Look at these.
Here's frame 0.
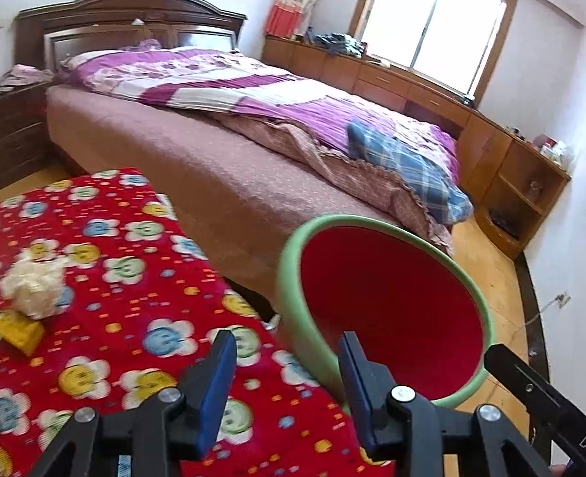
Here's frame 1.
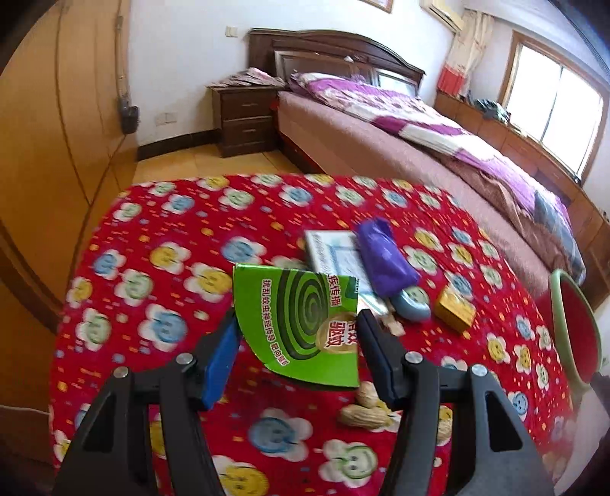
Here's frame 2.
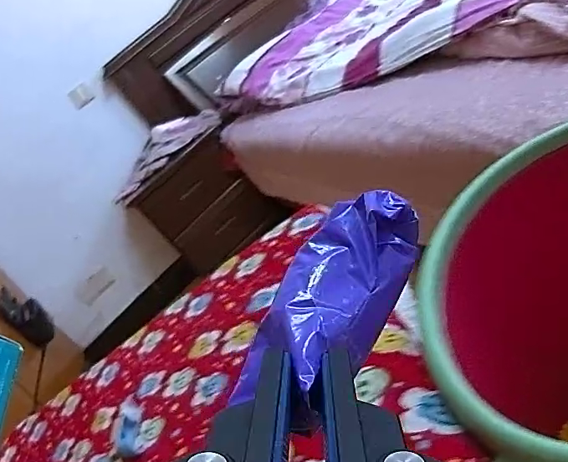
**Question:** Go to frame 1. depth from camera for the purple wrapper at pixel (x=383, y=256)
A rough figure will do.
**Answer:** 185 mm.

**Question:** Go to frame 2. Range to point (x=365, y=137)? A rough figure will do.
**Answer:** The camera is 1030 mm from point (x=365, y=137).

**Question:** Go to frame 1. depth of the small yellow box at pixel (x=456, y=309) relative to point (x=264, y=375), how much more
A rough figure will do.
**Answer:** That's about 35 mm.

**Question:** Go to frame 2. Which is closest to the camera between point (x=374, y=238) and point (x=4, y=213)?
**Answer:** Point (x=374, y=238) is the nearer one.

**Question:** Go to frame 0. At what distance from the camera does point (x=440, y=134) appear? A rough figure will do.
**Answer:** Depth: 1686 mm.

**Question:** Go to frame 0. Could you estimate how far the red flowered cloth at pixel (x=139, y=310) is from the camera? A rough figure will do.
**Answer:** Approximately 211 mm.

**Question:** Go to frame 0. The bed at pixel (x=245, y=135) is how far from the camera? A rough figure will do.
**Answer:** It's roughly 845 mm from the lens.

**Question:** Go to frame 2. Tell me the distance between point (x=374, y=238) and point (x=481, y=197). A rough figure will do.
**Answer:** Best guess: 195 mm.

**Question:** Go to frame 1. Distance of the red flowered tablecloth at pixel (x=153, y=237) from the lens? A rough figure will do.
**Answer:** Close to 214 mm.

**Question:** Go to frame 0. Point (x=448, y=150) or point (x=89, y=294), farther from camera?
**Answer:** Point (x=448, y=150), I'd say.

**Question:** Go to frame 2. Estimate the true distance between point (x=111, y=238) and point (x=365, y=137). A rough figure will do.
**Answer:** approx 1508 mm

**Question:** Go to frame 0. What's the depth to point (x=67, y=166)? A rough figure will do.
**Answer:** 1183 mm or so.

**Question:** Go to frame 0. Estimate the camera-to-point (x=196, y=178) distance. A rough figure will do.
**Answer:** It's about 708 mm away.

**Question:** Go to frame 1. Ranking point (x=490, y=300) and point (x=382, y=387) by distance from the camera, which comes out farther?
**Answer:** Point (x=490, y=300) is further.

